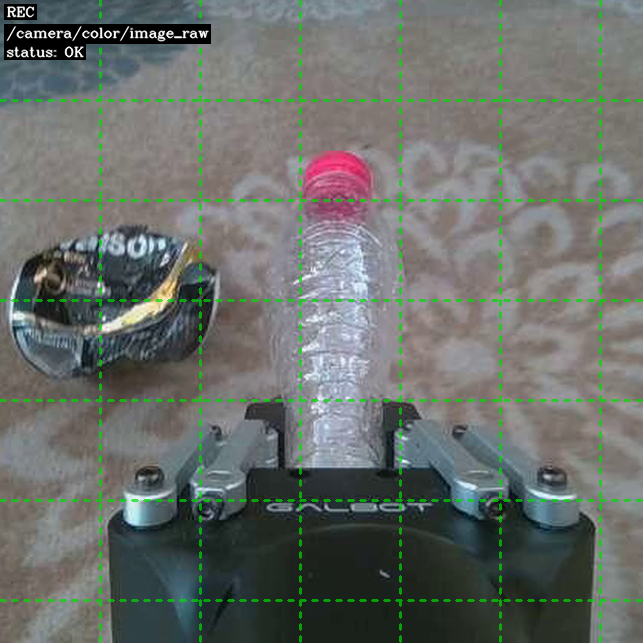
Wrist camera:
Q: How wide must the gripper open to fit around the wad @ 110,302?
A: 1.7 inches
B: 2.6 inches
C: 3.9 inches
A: C: 3.9 inches
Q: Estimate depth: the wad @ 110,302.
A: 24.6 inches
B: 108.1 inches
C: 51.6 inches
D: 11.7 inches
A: D: 11.7 inches
